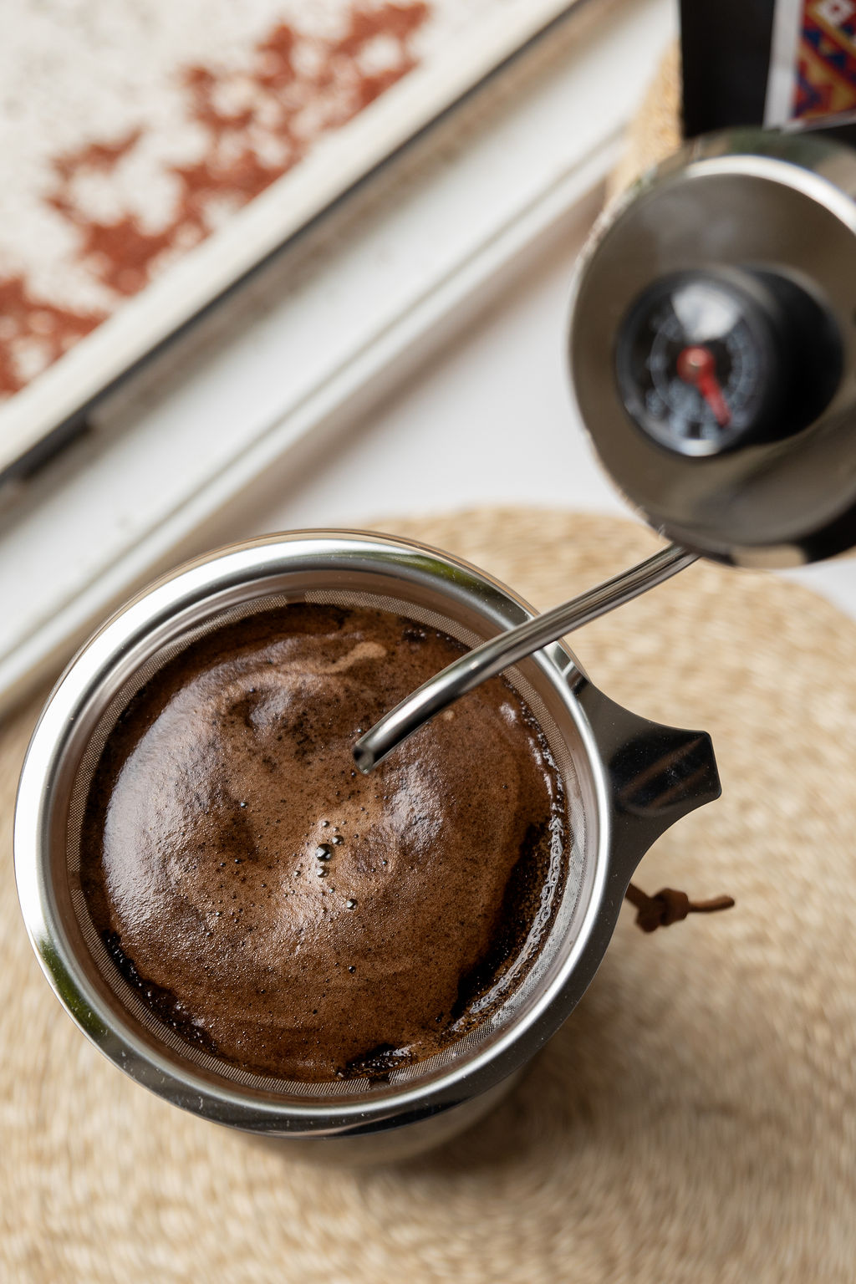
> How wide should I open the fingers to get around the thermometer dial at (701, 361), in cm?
Roughly 3 centimetres.
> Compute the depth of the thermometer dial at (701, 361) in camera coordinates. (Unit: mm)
Depth: 327 millimetres.
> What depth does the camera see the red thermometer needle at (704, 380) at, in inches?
About 13 inches.
